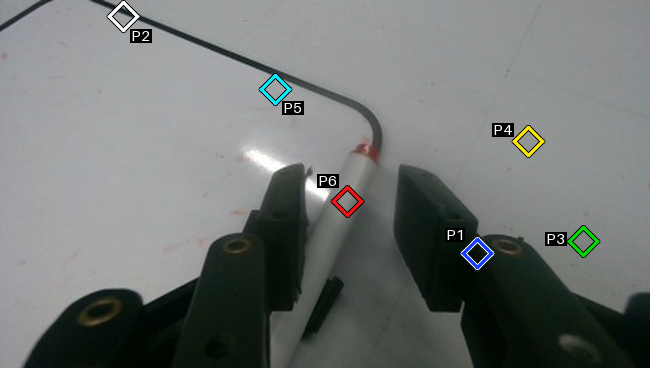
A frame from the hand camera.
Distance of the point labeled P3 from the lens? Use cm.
10.8
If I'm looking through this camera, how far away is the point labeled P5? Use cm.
14.4
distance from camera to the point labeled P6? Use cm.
11.2
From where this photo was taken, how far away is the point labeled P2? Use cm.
17.5
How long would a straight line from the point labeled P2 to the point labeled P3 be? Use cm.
23.0
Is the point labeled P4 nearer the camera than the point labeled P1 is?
no
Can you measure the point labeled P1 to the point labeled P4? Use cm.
8.3
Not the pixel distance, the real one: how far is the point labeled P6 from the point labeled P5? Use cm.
6.4
